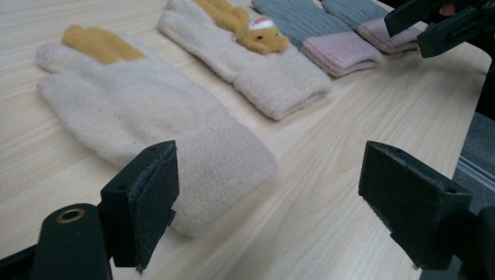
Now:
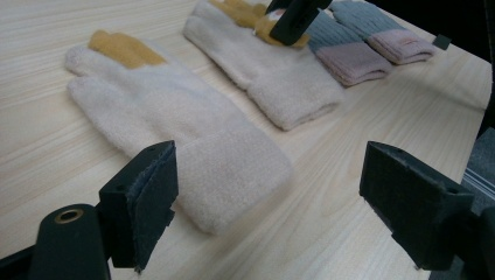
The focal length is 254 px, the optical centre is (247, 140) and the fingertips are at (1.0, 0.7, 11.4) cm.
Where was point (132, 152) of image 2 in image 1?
[104, 151]
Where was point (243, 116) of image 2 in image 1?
[225, 110]
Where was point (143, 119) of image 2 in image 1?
[115, 117]
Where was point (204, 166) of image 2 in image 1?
[181, 164]
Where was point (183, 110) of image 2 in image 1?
[160, 106]
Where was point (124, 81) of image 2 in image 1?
[97, 77]
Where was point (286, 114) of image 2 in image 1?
[277, 103]
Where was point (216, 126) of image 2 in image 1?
[195, 122]
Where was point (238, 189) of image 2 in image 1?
[217, 188]
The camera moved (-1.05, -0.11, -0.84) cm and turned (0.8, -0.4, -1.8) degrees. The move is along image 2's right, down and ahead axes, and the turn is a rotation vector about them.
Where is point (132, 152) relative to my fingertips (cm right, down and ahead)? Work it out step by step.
Match in image 1: (104, 151)
Lens distortion: small
With the camera's turn undone = (104, 151) rotated by (-0.8, 0.4, 1.8) degrees = (106, 150)
Shift in x = 106 - 132 = -26 px
Pixels from centre = 106 - 247 = -141 px
Depth = (focal length × move right - pixels from centre × move ahead) / shift = (254 × (-1.05) - (-141) × (-0.84)) / (-26) = (-266.7 - 118.44) / (-26) = -385.14 / (-26) = 14.8 cm
Right of the camera = (x - centre x) × depth / focal length = (132 - 247) × 14.8 / 254 = -6.7 cm
Down from the camera = (y - centre y) × depth / focal length = (152 - 140) × 14.8 / 254 = 0.7 cm
From the fingertips = (right, down, depth) - fingertips = (-6.7, 0.7, 14.8) - (1.0, 0.7, 11.4) = (-7.7, 0.0, 3.4) cm
Between the fingers? no
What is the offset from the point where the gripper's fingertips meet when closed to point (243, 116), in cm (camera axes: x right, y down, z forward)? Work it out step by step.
Match in image 1: (225, 110)
Lens distortion: small
With the camera's turn undone = (225, 110) rotated by (-0.8, 0.4, 1.8) degrees = (228, 113)
Shift in x = 228 - 243 = -15 px
Pixels from centre = 228 - 247 = -19 px
Depth = (focal length × move right - pixels from centre × move ahead) / shift = (254 × (-1.05) - (-19) × (-0.84)) / (-15) = (-266.7 - 15.96) / (-15) = -282.66 / (-15) = 18.8 cm
Right of the camera = (x - centre x) × depth / focal length = (243 - 247) × 18.8 / 254 = -0.3 cm
Down from the camera = (y - centre y) × depth / focal length = (116 - 140) × 18.8 / 254 = -1.8 cm
From the fingertips = (right, down, depth) - fingertips = (-0.3, -1.8, 18.8) - (1.0, 0.7, 11.4) = (-1.3, -2.5, 7.4) cm
Between the fingers? no
